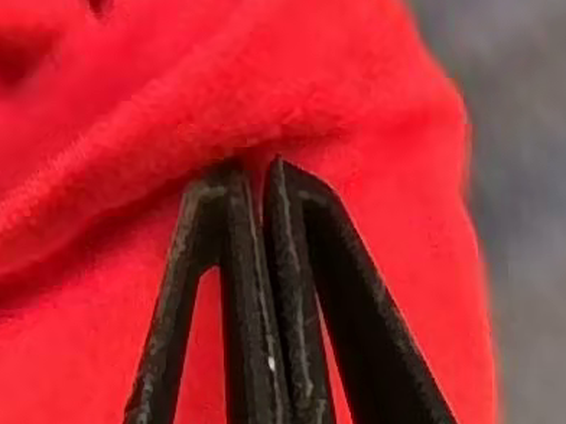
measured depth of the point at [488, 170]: 0.17 meters.
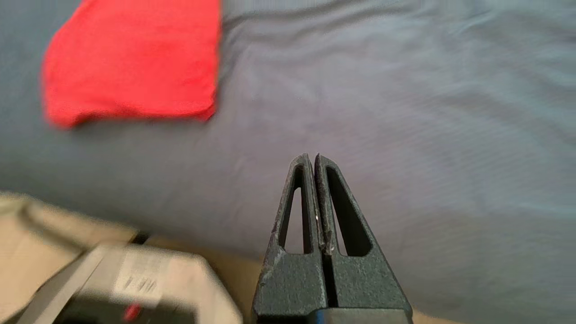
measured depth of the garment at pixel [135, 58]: 0.37 meters.
